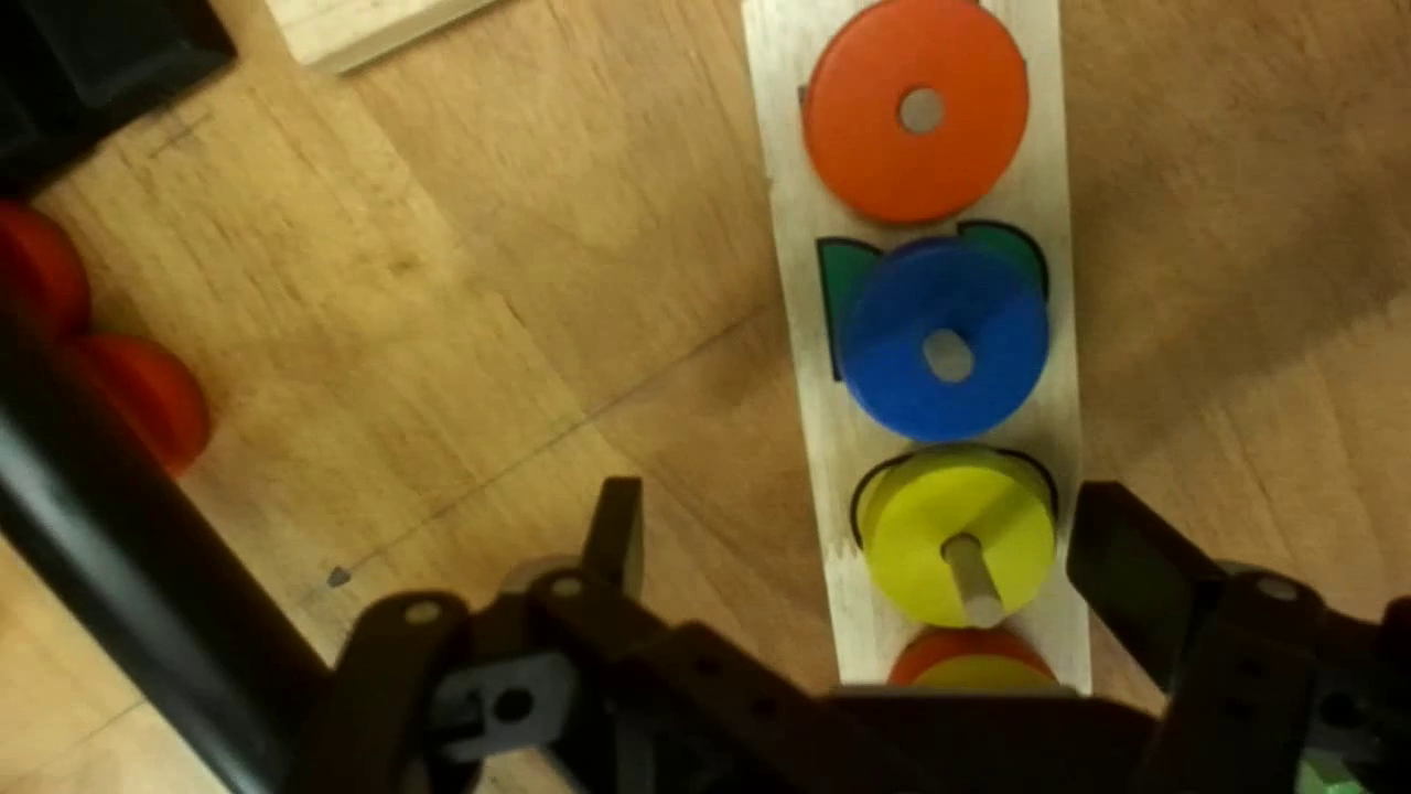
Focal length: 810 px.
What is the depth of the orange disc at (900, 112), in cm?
15.1
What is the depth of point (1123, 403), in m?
0.175
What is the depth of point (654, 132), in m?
0.167
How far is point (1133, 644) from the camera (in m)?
0.137
